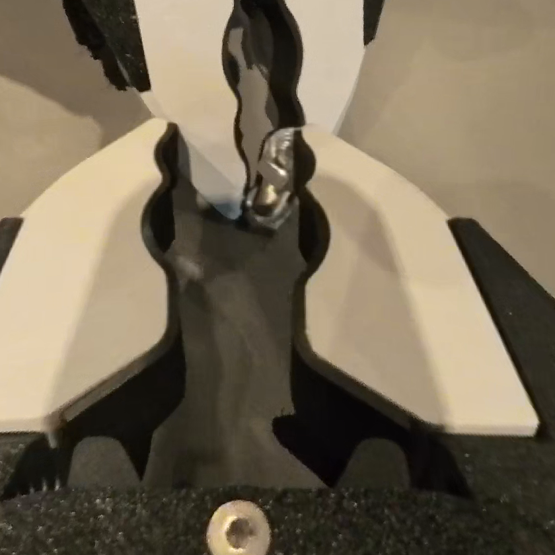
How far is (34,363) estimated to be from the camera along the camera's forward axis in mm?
70

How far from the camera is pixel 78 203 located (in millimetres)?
93

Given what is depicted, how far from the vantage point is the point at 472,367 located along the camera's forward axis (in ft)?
0.241

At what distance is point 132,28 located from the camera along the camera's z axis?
0.120 metres

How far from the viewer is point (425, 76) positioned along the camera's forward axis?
0.216m

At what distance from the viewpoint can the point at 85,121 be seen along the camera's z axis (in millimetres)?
177

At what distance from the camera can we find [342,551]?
0.177 feet

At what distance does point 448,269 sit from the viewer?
8.6cm
